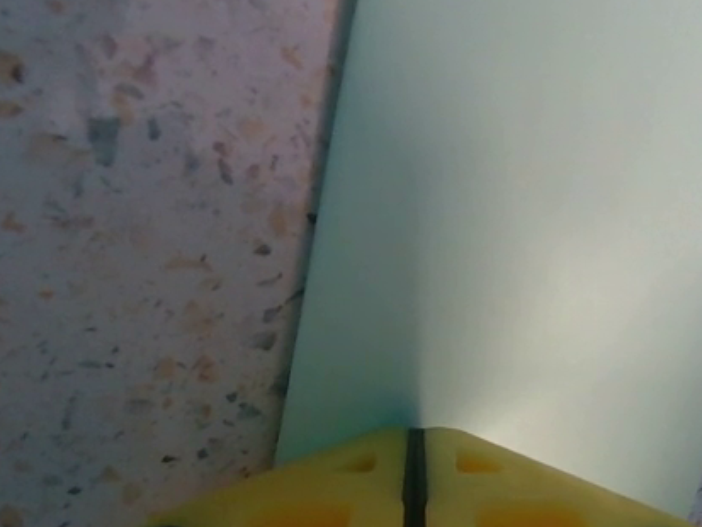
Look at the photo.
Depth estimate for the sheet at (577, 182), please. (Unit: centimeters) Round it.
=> 9 cm
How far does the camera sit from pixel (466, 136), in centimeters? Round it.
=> 8 cm
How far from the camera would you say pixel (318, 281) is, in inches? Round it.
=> 3 in
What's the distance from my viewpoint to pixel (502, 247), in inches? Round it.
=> 4 in
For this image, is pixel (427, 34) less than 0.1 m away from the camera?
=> yes
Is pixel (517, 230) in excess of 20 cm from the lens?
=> no
